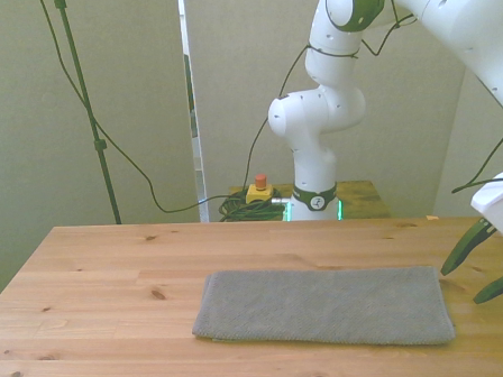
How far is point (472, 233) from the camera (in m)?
0.658
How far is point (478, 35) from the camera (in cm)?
67.6
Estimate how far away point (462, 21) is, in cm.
66.4
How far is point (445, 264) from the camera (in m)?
0.683
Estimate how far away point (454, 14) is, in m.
0.663
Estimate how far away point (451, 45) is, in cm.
70.4
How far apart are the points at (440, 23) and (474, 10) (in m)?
0.049
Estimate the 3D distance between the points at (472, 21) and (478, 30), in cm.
2.0
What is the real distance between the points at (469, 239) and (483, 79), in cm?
29.7
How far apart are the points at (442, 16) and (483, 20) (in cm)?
5.8
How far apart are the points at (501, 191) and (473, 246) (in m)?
0.090
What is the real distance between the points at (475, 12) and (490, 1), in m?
0.023
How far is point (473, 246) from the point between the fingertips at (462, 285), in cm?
7.6
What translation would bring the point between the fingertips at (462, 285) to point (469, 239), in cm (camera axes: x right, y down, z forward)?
-0.7, -7.2, -3.9
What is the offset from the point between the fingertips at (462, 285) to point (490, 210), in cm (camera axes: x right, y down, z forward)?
0.2, -11.2, -7.7
